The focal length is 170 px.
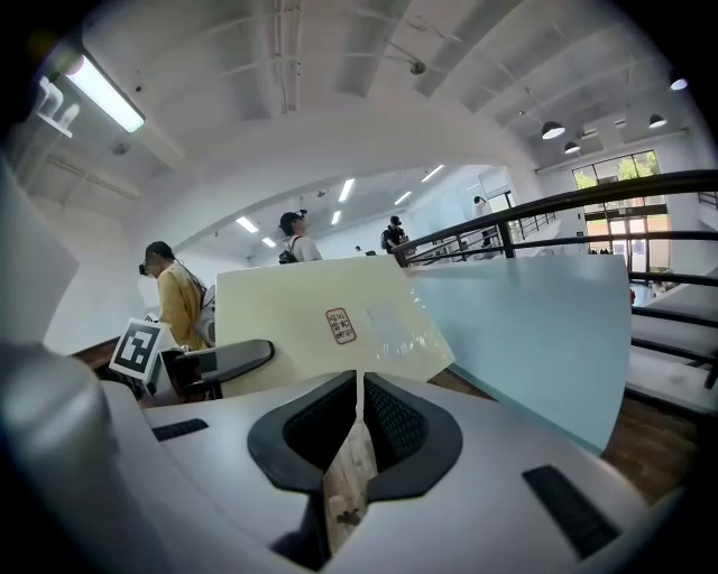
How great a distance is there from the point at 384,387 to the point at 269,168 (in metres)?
2.45

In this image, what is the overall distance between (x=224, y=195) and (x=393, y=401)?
8.236 ft

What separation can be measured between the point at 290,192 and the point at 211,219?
40.48 inches

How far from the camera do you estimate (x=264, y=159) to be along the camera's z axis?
5.276ft

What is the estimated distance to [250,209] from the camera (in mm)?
1753

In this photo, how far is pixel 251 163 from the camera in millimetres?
1566

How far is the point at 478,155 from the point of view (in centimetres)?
270.7

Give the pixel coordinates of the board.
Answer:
(321, 320)

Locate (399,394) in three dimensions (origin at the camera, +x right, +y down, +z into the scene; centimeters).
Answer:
(1.9, 5.1, 7.3)

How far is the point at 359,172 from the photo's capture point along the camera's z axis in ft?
6.73

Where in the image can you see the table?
(526,324)

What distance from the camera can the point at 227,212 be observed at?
162.0 cm

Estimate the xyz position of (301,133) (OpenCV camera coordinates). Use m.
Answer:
(-0.763, -1.967, 1.658)

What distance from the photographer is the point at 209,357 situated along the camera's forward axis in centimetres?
12.4

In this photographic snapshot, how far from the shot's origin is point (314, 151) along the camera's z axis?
178.9 centimetres
